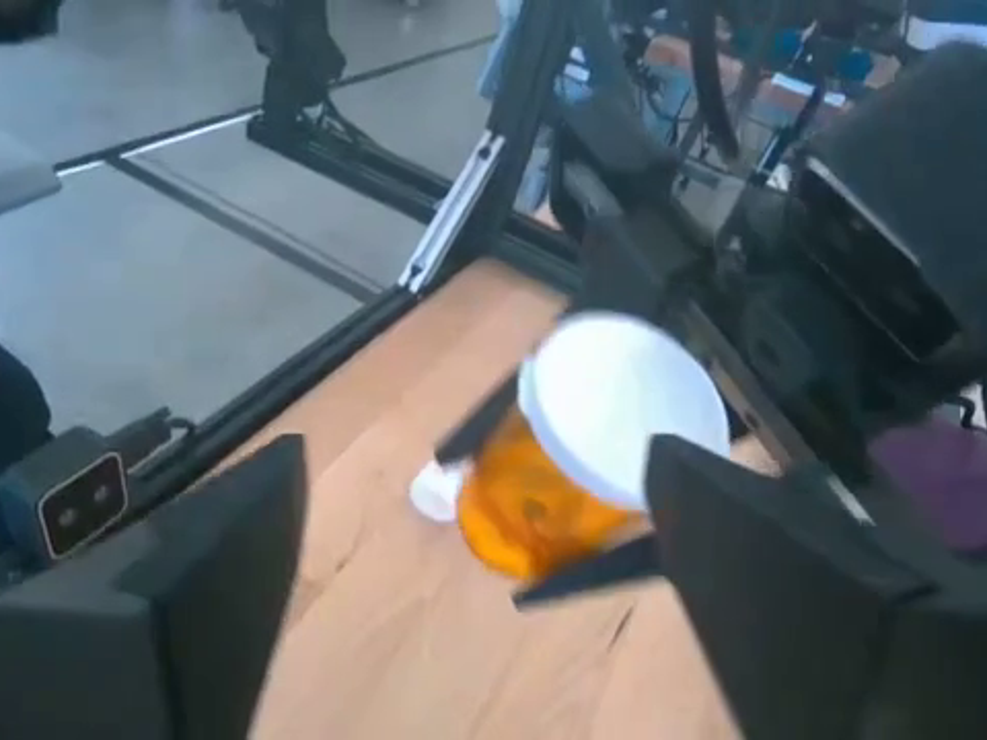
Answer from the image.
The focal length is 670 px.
(1) Where does the bottle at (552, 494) sit relative to the end effector, in its frame, along all three axes?
Solution: Shift 2.0 cm to the right, 2.4 cm down and 3.6 cm forward.
